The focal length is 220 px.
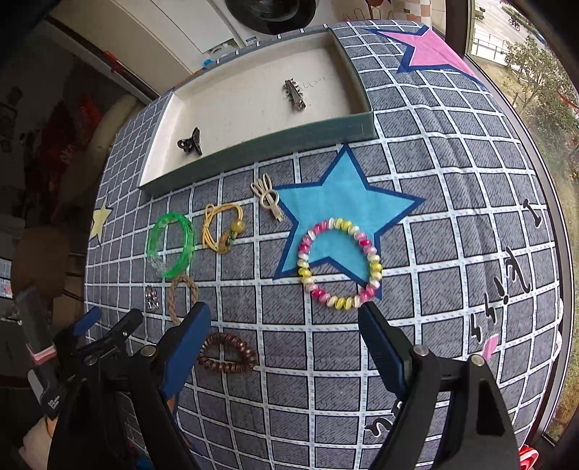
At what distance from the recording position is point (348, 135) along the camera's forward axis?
0.176m

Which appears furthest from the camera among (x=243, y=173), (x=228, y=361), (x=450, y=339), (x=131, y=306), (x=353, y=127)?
(x=131, y=306)

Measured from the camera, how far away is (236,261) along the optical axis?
0.203 metres

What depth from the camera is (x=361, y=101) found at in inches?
7.00

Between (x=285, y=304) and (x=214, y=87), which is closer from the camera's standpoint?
(x=285, y=304)

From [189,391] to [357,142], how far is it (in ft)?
1.030

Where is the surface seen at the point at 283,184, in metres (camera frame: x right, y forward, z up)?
(0.000, 0.202, 0.058)

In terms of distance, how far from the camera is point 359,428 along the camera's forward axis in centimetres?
13.2

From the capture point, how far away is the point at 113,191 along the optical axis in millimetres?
350

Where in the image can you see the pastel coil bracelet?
(340, 263)

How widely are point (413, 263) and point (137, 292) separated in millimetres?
321

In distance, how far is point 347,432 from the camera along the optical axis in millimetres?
134

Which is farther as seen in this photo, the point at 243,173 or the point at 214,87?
the point at 214,87

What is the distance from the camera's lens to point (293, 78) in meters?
0.226

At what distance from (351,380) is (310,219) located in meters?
0.138

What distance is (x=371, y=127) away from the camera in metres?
0.163

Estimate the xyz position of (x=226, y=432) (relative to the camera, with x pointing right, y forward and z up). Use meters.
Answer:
(-0.061, 0.170, -0.200)

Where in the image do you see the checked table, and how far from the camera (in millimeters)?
(452, 224), 140 millimeters

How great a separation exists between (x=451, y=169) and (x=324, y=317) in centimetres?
16.9
